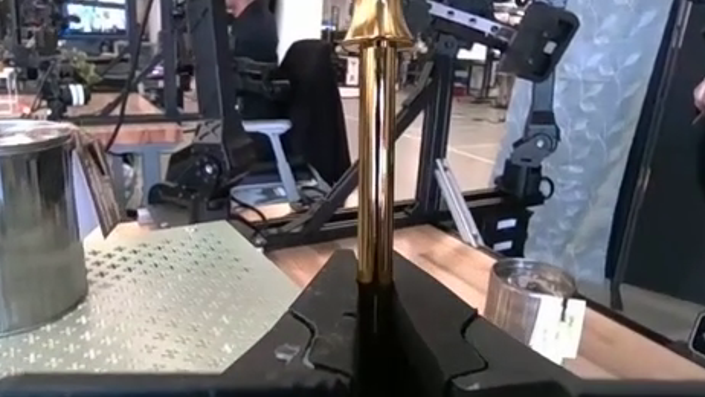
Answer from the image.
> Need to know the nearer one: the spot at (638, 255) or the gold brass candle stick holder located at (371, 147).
The gold brass candle stick holder located at (371, 147)
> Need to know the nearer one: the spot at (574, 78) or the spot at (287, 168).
The spot at (287, 168)
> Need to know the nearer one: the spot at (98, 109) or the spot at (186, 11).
The spot at (186, 11)
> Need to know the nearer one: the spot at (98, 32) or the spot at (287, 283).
The spot at (287, 283)
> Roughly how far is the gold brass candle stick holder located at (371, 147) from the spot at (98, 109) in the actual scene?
6.0 feet
